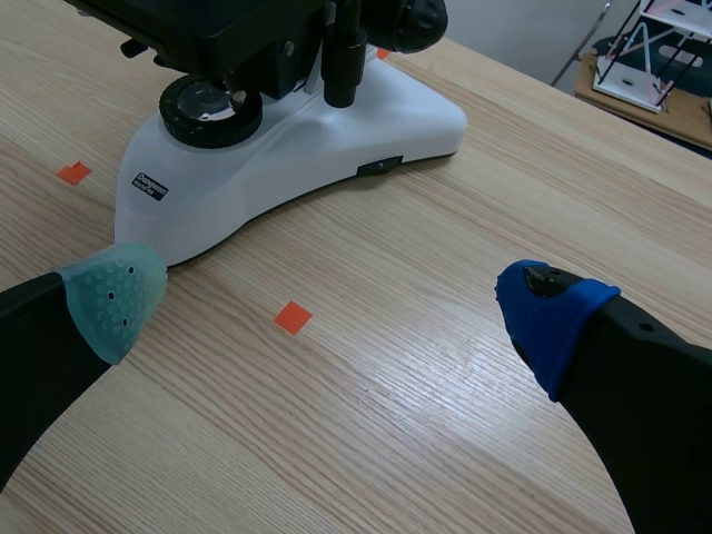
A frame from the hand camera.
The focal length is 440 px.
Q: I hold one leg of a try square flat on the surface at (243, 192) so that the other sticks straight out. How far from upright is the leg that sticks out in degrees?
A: 85
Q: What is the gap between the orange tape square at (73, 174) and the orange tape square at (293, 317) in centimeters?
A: 19.4
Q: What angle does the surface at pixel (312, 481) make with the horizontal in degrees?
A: 0
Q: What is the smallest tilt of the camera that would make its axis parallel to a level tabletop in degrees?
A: 59
